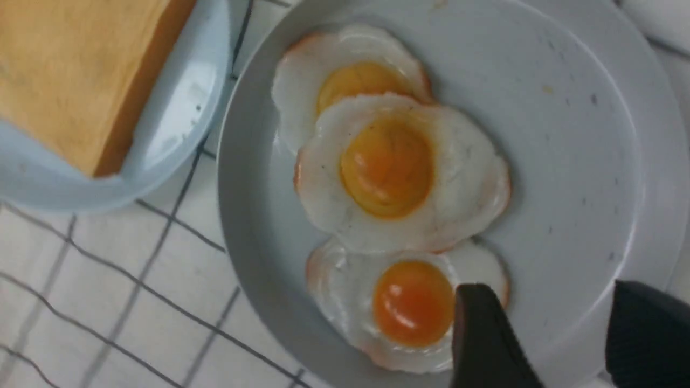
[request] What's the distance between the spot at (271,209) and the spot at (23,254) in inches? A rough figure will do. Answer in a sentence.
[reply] The actual distance between the spot at (271,209) and the spot at (23,254) is close to 6 inches.
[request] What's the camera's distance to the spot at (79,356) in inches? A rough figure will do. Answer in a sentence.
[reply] The camera is separated from the spot at (79,356) by 10 inches.
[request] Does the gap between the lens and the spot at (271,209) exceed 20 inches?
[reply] no
